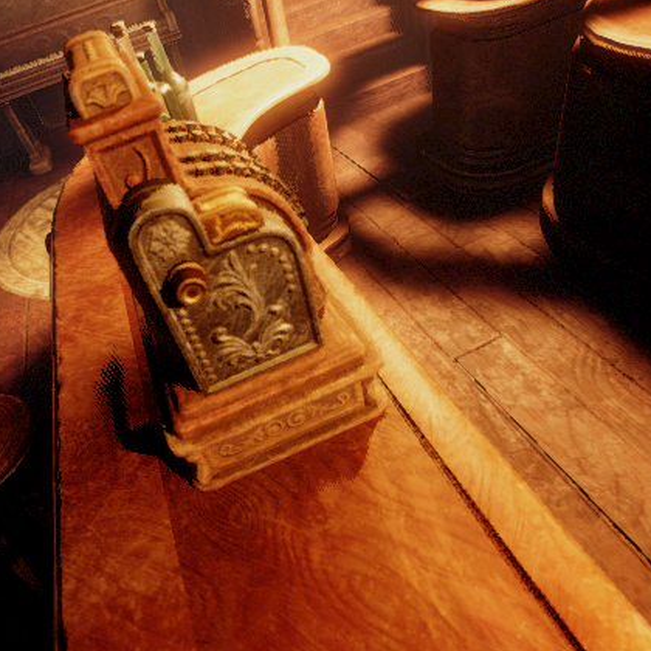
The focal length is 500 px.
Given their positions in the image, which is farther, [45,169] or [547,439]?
[45,169]

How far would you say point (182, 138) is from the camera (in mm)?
791

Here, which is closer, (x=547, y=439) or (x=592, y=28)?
(x=547, y=439)

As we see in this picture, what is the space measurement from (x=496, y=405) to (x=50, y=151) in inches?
209

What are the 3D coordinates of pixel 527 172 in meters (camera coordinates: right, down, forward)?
(1.15, -0.89, 3.06)

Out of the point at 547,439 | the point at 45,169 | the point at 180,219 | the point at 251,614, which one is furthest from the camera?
the point at 45,169

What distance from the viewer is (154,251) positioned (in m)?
0.60

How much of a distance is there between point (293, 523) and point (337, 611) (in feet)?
0.46

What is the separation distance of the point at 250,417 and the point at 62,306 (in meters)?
0.81

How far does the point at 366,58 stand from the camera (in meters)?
4.26

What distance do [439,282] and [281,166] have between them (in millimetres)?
984

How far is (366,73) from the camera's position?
4.36 meters

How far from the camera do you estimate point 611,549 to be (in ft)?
5.29

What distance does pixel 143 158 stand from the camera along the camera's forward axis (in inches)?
23.9

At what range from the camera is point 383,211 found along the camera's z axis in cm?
318

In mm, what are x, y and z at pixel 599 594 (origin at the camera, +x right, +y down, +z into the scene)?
(330, 330, 649)

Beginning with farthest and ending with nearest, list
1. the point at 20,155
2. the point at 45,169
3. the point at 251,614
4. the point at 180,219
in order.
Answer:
the point at 20,155, the point at 45,169, the point at 251,614, the point at 180,219

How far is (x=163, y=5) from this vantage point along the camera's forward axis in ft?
15.4

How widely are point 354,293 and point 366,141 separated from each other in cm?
307

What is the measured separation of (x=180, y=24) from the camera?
215 inches

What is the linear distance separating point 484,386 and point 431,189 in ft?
5.22

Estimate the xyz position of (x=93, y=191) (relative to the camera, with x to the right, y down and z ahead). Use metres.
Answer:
(-0.88, -0.51, 1.79)

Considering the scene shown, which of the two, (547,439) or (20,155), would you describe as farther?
(20,155)
